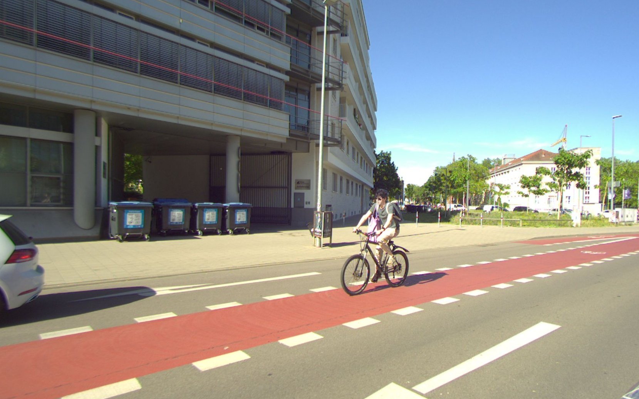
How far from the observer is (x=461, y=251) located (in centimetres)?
1355

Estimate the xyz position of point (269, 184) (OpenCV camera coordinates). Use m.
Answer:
(-3.07, -0.88, 23.75)

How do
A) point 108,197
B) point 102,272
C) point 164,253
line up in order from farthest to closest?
point 108,197 > point 164,253 > point 102,272

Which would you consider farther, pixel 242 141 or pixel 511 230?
pixel 511 230

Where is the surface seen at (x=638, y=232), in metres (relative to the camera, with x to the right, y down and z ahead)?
(20.07, 2.01, 23.59)

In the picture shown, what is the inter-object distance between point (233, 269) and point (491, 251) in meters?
9.16

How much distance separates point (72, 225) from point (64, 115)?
3.69 m

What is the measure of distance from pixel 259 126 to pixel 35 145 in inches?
332

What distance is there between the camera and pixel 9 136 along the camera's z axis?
40.2 feet

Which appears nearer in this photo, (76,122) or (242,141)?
(76,122)

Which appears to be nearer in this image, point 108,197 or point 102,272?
point 102,272

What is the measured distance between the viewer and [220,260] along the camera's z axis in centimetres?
1030

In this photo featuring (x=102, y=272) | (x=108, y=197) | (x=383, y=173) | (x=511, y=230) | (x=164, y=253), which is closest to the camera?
(x=102, y=272)

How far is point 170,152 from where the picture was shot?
82.5 feet

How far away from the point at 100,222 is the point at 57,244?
1957mm

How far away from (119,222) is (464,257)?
36.7 feet

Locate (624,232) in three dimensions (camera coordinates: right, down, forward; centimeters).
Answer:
(1957, 202, 2405)

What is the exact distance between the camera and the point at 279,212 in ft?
77.1

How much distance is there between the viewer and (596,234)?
860 inches

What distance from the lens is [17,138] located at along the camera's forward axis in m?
12.5

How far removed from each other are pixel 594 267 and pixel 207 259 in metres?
10.2

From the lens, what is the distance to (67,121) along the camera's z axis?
44.1 ft

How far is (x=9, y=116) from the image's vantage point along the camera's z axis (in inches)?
483
